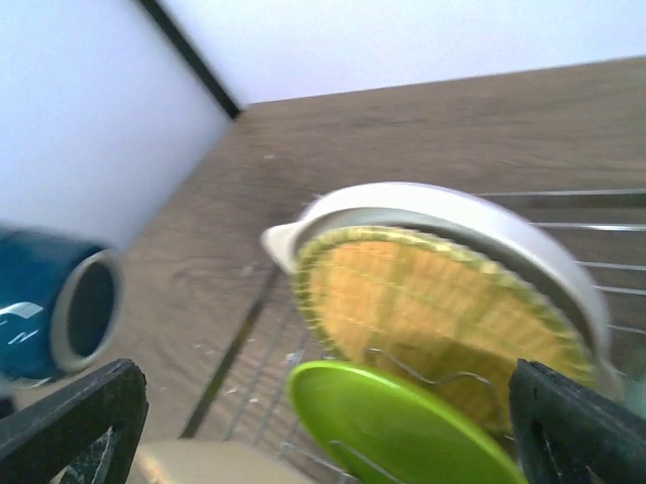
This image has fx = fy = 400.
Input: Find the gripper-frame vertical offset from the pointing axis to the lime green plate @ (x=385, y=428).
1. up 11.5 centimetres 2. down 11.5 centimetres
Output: 2.
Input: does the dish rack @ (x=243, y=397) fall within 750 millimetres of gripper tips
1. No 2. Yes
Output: 2.
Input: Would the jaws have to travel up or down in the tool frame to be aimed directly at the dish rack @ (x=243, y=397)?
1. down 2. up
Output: 1.
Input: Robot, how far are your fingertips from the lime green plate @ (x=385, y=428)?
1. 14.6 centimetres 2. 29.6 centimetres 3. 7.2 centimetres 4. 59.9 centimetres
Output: 1.
